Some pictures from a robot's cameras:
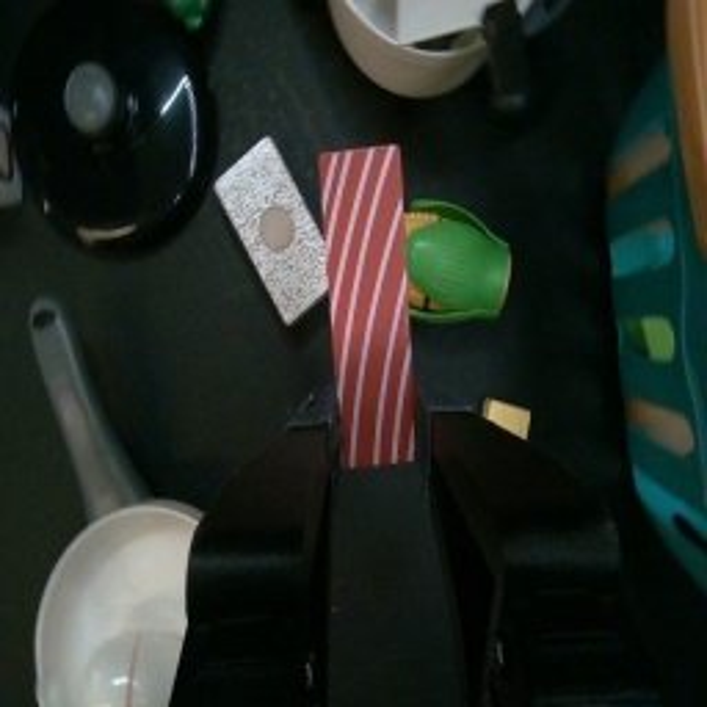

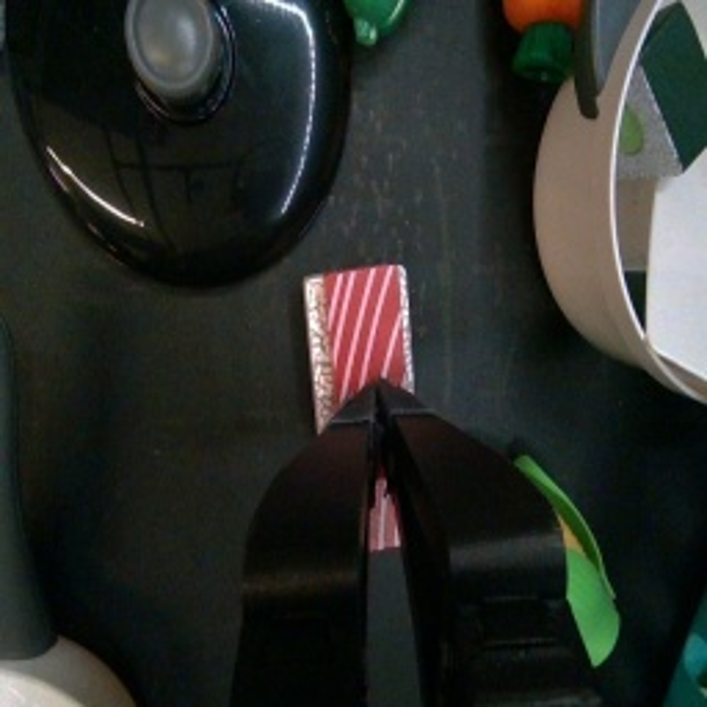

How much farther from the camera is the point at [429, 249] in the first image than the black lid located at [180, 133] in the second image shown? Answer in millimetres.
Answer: 80 millimeters
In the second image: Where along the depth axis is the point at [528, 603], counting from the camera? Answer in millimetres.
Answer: 71 millimeters
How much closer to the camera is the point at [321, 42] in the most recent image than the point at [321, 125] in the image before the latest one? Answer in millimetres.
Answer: 101 millimeters
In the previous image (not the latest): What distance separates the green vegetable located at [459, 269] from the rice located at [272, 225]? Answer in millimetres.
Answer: 98 millimeters
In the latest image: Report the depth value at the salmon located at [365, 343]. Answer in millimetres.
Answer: 148 millimeters
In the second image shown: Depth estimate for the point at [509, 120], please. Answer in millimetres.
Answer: 165 millimeters
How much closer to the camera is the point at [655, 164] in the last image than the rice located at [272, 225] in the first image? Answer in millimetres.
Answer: 83 millimeters
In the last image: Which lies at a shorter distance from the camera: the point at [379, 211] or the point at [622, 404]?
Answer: the point at [379, 211]
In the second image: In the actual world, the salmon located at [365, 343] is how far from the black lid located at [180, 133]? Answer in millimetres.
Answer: 78 millimeters
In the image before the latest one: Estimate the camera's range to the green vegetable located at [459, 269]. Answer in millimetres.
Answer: 217 millimeters
